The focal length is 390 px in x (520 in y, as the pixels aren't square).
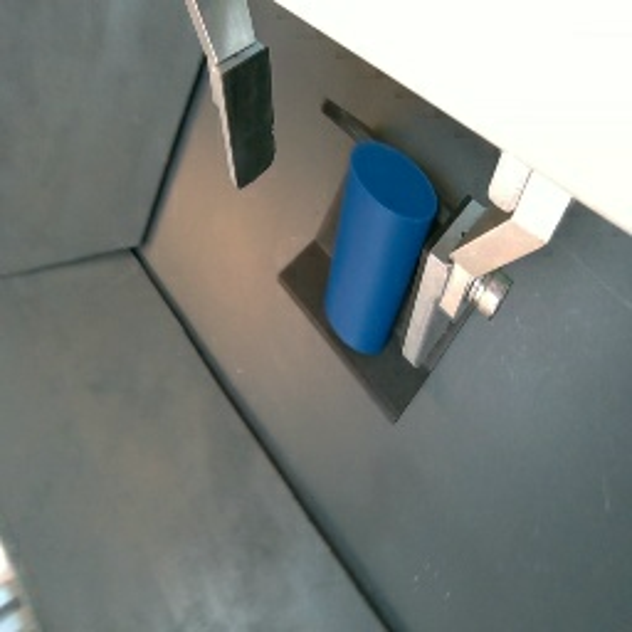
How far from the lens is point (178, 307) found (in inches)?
16.16

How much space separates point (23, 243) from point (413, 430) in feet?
1.37

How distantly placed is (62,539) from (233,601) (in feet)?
0.51

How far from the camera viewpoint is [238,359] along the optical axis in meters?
0.37

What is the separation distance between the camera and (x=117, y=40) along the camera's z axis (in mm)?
337

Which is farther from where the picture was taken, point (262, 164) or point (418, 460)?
point (418, 460)

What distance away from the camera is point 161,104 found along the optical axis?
36.2 centimetres

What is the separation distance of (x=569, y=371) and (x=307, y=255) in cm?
18.7

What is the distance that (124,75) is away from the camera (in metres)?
0.35

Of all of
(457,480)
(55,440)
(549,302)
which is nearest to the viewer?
(549,302)

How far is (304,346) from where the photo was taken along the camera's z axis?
0.34 meters

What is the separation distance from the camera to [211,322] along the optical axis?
1.270 feet

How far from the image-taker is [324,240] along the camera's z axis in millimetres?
308

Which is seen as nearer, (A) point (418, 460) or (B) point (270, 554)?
(A) point (418, 460)

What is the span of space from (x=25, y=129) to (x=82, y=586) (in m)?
0.31

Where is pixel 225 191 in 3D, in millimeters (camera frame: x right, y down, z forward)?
(-78, -88, 361)

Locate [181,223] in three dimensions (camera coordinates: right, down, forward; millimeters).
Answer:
(-131, -71, 394)

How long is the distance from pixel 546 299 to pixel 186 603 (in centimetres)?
32.1

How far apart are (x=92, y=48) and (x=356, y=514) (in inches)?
15.05

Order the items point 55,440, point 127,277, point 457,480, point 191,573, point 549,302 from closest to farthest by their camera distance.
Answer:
point 549,302 → point 457,480 → point 191,573 → point 55,440 → point 127,277

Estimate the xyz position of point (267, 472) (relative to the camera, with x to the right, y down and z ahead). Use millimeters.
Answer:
(-37, 107, 350)

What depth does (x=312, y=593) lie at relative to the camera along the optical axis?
1.043 feet

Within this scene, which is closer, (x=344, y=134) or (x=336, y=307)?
(x=336, y=307)
